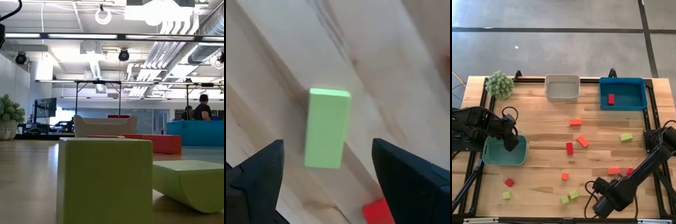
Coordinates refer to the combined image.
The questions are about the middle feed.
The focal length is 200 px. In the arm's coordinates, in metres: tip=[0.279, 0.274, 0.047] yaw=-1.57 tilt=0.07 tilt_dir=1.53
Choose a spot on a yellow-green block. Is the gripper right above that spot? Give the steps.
Yellow-green block: at (325, 127)
Where the gripper would land: (330, 117)
Error right in the picture ≈ -0.003 m
Error up in the picture ≈ -0.008 m
Picture right, in the arm's axes = (cos(yaw), sin(yaw)) = (cos(-1.57), sin(-1.57)) = (0.001, -1.000)
Picture up, in the arm's axes = (-sin(yaw), cos(yaw)) = (1.000, 0.001)
Move = error right * picture right + error up * picture up = -0.003 * (0.001, -1.000) + (-0.008) * (1.000, 0.001) = (-0.008, 0.003) m
Target = tip + move = (0.279, 0.274) + (-0.008, 0.003) = (0.271, 0.277) m
Length of the move = sqrt((-0.008)^2 + 0.003^2) = 0.009 m
Lined up (within 0.02 m)? 0.009 < 0.02, so yes
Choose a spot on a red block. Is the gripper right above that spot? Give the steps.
Red block: at (376, 211)
Where the gripper would land: (330, 117)
Error right in the picture ≈ 0.047 m
Error up in the picture ≈ -0.097 m
Picture right, in the arm's axes = (cos(yaw), sin(yaw)) = (cos(-1.57), sin(-1.57)) = (0.001, -1.000)
Picture up, in the arm's axes = (-sin(yaw), cos(yaw)) = (1.000, 0.001)
Move = error right * picture right + error up * picture up = 0.047 * (0.001, -1.000) + (-0.097) * (1.000, 0.001) = (-0.097, -0.047) m
Target = tip + move = (0.279, 0.274) + (-0.097, -0.047) = (0.182, 0.227) m
Length of the move = sqrt((-0.097)^2 + (-0.047)^2) = 0.108 m
Lined up (within 0.02 m)? 0.108 >= 0.02, so no
